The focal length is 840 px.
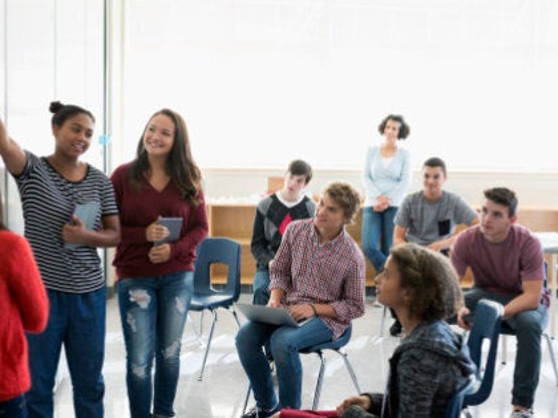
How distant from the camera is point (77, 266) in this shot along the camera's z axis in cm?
295

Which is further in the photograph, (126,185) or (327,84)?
(327,84)

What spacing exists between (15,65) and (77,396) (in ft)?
4.45

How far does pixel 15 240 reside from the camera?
2.14 m

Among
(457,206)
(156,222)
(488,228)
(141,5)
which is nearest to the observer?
(156,222)

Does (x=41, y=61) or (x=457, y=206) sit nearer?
(x=41, y=61)

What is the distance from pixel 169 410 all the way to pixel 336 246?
1.03m

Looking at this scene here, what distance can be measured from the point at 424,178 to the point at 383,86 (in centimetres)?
259

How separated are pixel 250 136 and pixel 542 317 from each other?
424 cm

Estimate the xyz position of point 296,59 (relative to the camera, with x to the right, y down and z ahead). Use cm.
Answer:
(17, -140, 784)

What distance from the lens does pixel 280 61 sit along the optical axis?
7829 millimetres

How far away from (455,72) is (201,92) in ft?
7.79

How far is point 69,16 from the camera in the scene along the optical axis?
15.5ft

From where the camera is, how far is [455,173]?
7.64 metres

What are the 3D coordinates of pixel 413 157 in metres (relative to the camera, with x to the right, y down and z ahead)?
(1.25, -0.48, 7.81)

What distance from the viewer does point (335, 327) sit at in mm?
3715

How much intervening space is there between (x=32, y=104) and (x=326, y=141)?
4418mm

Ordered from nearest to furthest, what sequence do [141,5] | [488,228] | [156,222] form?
1. [156,222]
2. [488,228]
3. [141,5]

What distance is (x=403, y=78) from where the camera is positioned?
310 inches

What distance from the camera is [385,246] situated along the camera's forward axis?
670cm

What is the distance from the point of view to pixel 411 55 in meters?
7.87

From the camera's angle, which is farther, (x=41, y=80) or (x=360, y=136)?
(x=360, y=136)

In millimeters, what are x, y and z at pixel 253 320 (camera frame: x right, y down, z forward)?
(-117, 503, 3790)
